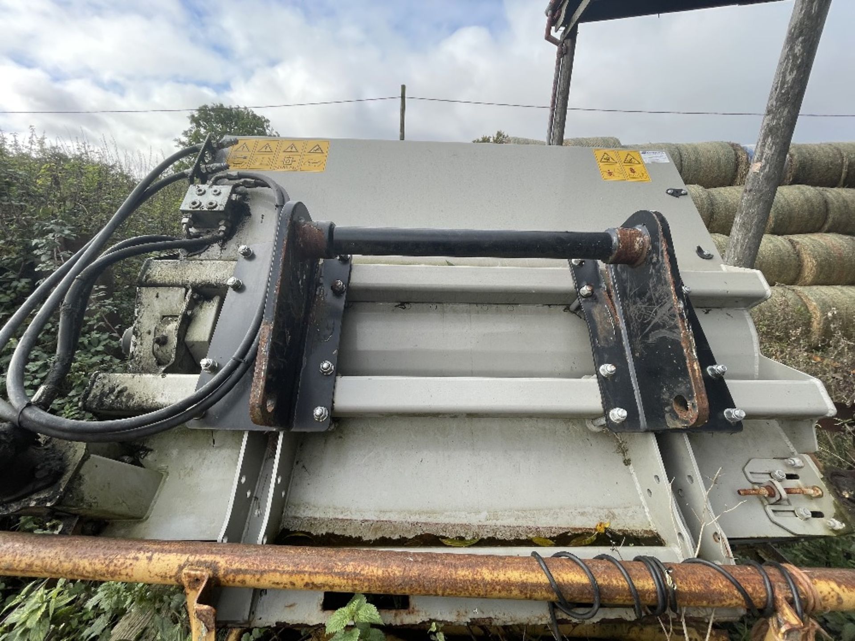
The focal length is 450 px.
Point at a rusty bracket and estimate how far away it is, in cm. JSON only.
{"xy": [651, 341], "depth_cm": 104.1}
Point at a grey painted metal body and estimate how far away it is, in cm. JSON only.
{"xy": [473, 386], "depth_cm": 100.6}
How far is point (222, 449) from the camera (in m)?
1.069
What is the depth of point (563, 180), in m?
1.532
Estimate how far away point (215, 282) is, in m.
1.180
